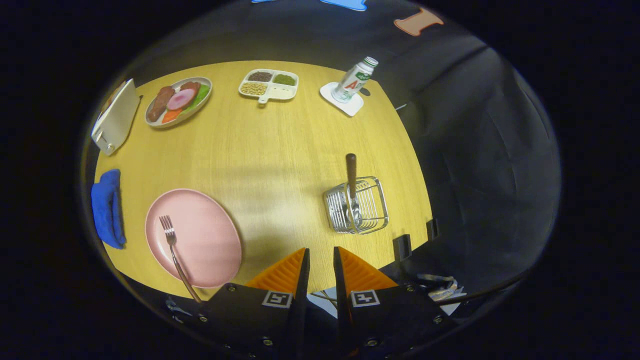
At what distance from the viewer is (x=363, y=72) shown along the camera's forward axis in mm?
321

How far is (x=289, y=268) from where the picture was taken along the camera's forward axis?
10.5 centimetres

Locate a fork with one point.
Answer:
(173,250)

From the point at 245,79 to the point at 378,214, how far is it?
22.74 inches

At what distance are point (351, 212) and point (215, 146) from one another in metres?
0.31

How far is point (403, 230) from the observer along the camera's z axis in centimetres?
42.9

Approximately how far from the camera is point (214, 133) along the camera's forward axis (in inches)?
11.12

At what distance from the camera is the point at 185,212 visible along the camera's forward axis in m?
0.21

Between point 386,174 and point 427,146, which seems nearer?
point 386,174

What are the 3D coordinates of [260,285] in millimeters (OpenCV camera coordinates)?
(-39, 69, 78)

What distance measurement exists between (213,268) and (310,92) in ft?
1.88

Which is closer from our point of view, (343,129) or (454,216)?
(343,129)

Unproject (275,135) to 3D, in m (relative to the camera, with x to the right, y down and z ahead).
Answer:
(-0.110, -0.134, 0.344)

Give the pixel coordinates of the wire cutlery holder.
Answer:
[360,207]

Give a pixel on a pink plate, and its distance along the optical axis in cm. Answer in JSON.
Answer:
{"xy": [200, 235], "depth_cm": 21.3}

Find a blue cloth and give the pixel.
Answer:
(107,207)

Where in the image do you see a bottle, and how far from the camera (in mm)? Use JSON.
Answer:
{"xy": [354, 80], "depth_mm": 356}

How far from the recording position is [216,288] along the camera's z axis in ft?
0.65

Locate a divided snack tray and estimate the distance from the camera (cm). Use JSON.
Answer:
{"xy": [269, 84], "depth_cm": 36.4}

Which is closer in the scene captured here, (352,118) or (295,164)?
(295,164)

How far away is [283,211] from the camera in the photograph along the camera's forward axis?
30.4 cm

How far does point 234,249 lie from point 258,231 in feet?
0.20

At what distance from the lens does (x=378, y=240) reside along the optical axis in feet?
1.25
